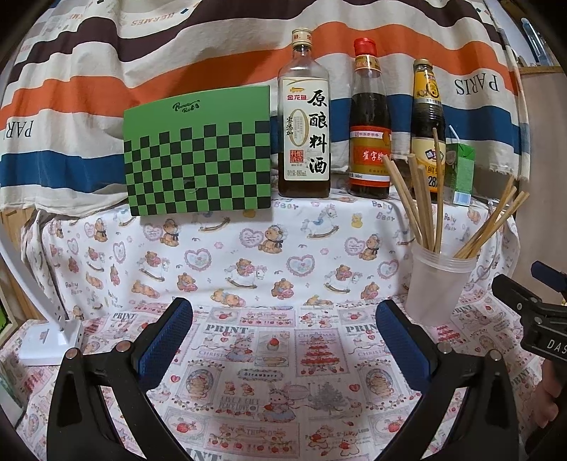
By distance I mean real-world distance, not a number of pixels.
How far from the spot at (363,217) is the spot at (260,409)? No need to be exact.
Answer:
about 239 mm
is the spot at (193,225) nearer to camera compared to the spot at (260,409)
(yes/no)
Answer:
no
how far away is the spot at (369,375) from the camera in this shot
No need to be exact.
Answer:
about 171 mm
